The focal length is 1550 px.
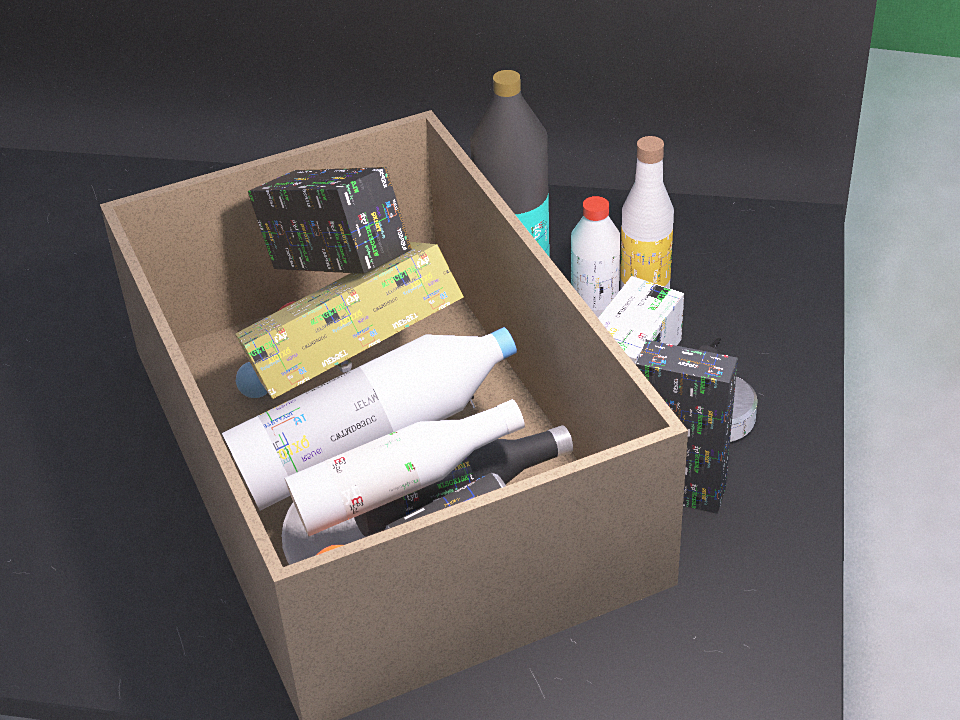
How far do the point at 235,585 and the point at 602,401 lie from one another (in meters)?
0.421

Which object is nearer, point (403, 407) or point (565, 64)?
point (403, 407)

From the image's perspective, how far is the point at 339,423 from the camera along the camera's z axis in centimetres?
155.2

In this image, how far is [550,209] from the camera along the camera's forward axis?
6.695ft

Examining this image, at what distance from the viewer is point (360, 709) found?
4.816 feet

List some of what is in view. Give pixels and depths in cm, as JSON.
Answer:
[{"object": "bottle", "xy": [595, 256], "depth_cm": 180.7}]

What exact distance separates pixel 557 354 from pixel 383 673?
15.71 inches

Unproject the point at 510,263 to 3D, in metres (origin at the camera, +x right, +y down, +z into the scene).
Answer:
(0.033, -0.106, 1.698)

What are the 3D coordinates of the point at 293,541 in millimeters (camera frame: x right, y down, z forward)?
(-189, 184, 1566)

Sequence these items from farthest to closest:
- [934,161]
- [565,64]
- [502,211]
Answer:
[934,161] > [565,64] > [502,211]

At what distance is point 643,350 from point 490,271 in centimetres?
28.8

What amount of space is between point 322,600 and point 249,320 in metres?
0.620

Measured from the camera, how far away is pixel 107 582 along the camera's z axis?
5.248 feet

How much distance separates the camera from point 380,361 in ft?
5.204

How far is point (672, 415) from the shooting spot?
1433 millimetres

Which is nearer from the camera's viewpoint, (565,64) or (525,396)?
(525,396)

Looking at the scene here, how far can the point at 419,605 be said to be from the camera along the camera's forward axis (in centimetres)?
140.9

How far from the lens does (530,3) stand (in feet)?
6.548
